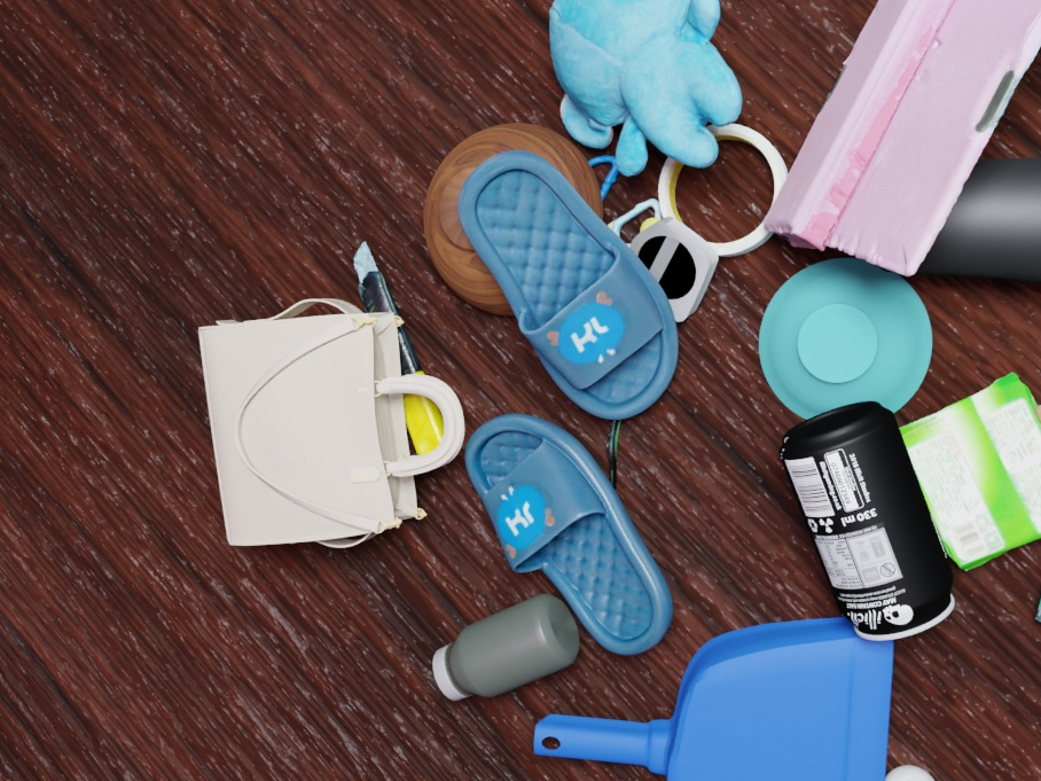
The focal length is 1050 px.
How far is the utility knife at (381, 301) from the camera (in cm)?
85.1
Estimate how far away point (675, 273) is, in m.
0.761
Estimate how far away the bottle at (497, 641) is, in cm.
81.9
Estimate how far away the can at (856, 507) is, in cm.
71.0
